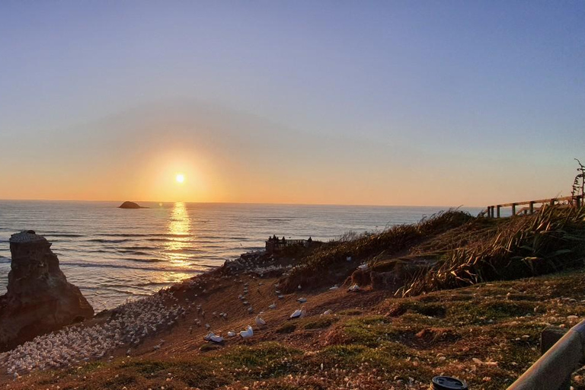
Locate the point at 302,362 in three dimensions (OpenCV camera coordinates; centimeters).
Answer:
(15, 260, 636)

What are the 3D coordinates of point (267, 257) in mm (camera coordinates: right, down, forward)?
(-1732, 4396, 28781)

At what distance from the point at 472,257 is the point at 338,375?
7.13 m

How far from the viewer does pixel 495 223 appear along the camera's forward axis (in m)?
17.6

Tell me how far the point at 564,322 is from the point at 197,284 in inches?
783

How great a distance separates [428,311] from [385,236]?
33.3 ft

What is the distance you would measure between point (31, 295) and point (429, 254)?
21.2m

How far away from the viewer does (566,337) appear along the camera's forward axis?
3.36 metres

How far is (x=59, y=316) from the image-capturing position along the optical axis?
905 inches

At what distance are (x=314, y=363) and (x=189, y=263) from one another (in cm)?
4257

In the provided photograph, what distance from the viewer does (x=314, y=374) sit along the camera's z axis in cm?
588

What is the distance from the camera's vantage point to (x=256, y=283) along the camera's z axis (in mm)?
21453

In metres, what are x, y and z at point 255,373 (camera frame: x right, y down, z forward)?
(-0.56, 2.70, 6.22)

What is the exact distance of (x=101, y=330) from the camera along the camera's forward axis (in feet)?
60.0

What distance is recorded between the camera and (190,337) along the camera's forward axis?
14.7 m

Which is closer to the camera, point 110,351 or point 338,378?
point 338,378

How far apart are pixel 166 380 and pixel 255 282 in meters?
15.6

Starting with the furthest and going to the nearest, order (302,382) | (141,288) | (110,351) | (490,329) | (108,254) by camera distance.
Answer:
(108,254), (141,288), (110,351), (490,329), (302,382)

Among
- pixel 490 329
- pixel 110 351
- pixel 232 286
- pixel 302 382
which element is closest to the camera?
pixel 302 382

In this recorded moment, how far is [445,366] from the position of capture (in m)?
5.52

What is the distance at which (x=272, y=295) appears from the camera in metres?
18.2

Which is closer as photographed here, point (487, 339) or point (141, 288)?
point (487, 339)

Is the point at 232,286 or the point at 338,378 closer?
the point at 338,378
